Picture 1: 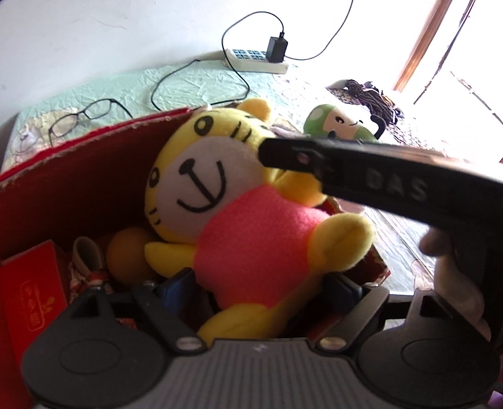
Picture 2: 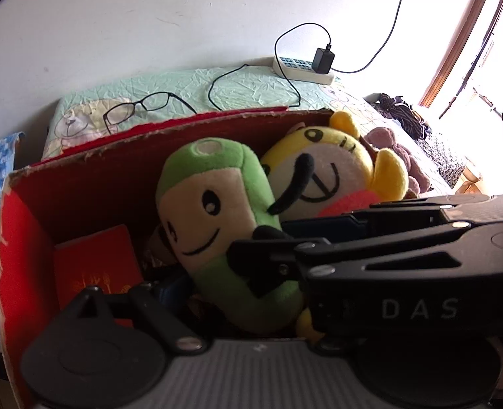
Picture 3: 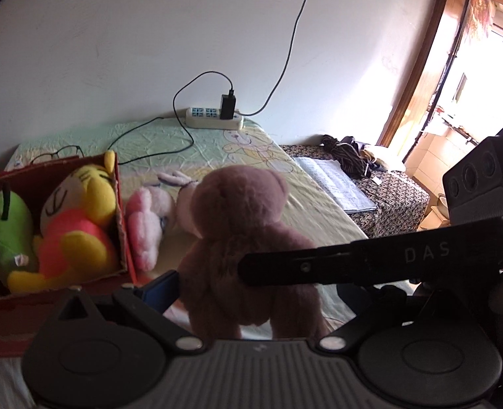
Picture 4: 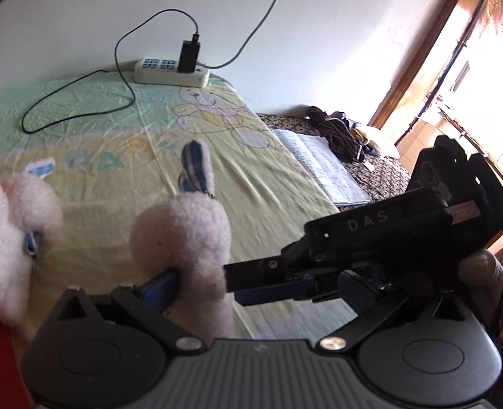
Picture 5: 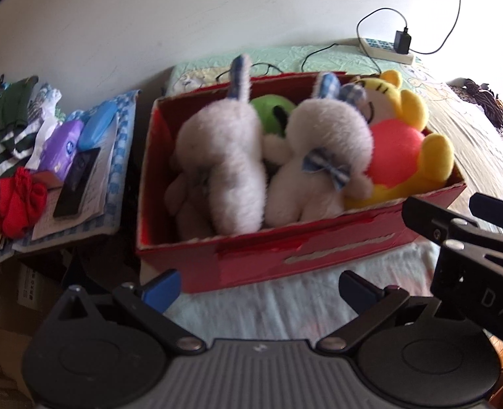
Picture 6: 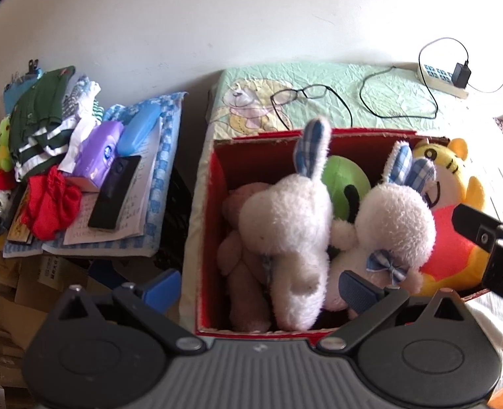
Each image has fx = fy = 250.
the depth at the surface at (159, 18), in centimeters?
Approx. 43.6 cm.

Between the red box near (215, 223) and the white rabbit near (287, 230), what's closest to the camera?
The white rabbit.

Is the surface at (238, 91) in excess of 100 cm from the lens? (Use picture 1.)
No.

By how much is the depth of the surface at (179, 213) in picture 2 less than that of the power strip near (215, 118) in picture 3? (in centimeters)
53.6 cm.

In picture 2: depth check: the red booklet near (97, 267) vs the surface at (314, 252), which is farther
The red booklet near (97, 267).

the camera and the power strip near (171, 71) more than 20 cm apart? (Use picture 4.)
Yes.

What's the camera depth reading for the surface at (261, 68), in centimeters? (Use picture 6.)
Approx. 55.3 cm.

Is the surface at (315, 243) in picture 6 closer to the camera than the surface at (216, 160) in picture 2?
No.

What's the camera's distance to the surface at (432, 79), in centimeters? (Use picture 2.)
Approx. 99.6 cm.

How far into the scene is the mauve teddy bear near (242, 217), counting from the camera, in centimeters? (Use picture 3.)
Approx. 13.4 cm.

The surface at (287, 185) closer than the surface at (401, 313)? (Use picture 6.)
No.

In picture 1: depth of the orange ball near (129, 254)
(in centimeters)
Approx. 17.9 cm.

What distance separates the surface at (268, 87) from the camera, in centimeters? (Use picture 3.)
Approx. 77.4 cm.

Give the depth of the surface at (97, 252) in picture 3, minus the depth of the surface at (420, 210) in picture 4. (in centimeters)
5.9 cm.

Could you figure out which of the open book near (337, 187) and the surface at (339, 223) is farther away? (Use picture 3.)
The open book near (337, 187).

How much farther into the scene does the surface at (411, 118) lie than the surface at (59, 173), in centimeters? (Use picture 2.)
Approx. 70.5 cm.

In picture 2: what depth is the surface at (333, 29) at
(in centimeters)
Approx. 57.6 cm.

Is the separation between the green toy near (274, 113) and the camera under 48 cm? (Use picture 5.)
Yes.

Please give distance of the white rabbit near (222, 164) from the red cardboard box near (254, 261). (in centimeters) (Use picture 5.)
Approx. 8.5 cm.

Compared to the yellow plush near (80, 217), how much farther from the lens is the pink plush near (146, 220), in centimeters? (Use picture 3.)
Approx. 9.0 cm.

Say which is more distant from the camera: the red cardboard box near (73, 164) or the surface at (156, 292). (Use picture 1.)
The red cardboard box near (73, 164).

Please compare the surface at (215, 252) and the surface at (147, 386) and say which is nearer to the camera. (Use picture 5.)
The surface at (147, 386).

